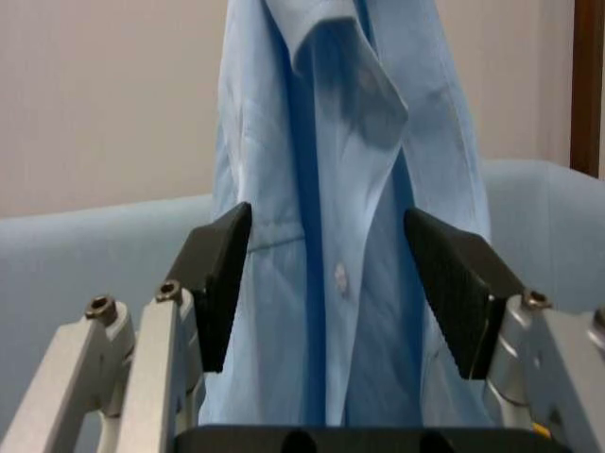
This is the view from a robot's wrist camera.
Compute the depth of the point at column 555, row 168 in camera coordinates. ~0.632 m.
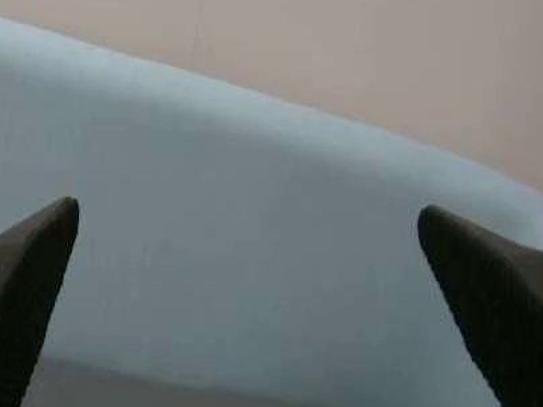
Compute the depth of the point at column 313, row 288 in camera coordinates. ~0.725 m.
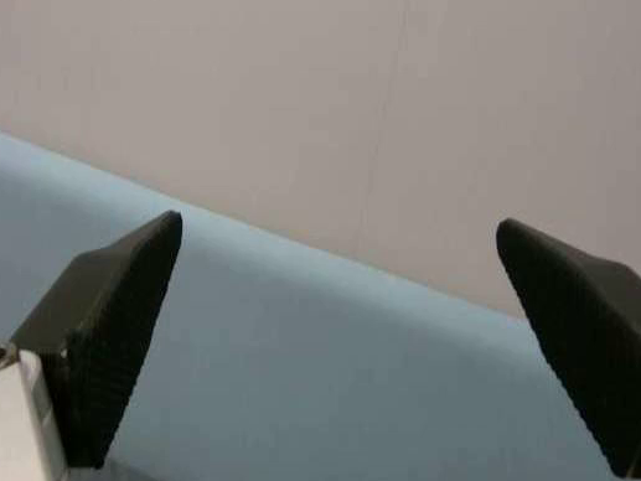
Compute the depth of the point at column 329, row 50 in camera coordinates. ~0.759 m.
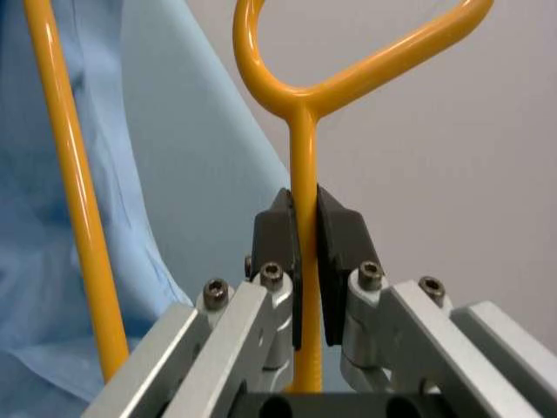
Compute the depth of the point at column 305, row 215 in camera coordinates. ~0.128 m.
